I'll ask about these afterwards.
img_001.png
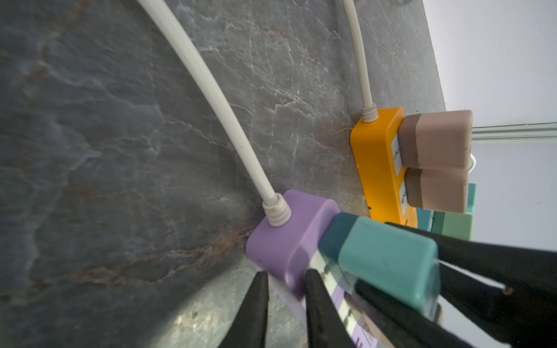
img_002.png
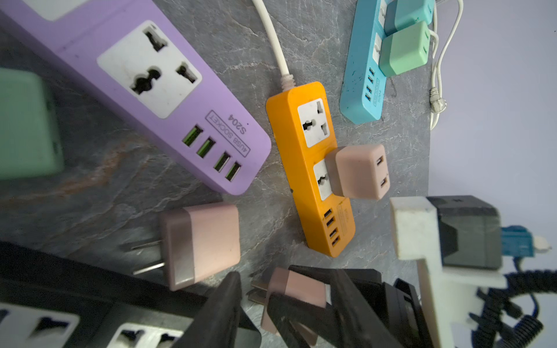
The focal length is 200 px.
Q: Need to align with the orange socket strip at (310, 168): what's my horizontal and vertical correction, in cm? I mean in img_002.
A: Right 2.7 centimetres and up 1.2 centimetres
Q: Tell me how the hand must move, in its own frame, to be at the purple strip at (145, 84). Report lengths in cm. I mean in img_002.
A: Left 6.7 centimetres, up 8.0 centimetres and forward 4.6 centimetres
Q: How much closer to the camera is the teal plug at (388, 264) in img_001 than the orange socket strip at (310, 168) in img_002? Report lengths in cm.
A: 9.4 centimetres
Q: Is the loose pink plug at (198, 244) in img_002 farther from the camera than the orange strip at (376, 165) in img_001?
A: Nope
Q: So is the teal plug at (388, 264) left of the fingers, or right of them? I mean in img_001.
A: Right
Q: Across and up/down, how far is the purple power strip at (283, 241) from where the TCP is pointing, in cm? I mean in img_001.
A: Right 0.2 centimetres and up 1.6 centimetres
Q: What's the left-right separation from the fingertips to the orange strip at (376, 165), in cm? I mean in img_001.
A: Right 8.7 centimetres
